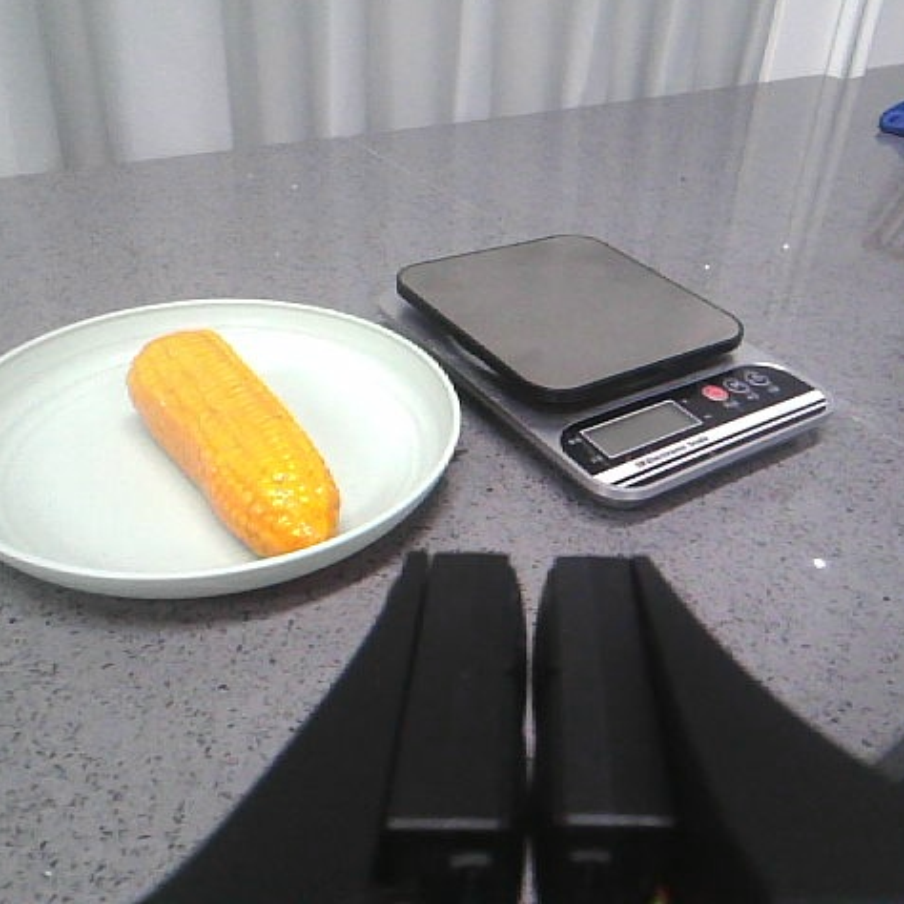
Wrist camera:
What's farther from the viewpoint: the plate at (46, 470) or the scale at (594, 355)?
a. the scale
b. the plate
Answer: a
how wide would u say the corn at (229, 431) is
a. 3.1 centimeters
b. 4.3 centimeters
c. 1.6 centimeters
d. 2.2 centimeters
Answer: b
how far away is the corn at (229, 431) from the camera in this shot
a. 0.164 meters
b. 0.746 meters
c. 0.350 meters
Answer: c
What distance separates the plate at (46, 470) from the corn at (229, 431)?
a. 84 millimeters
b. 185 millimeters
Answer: a
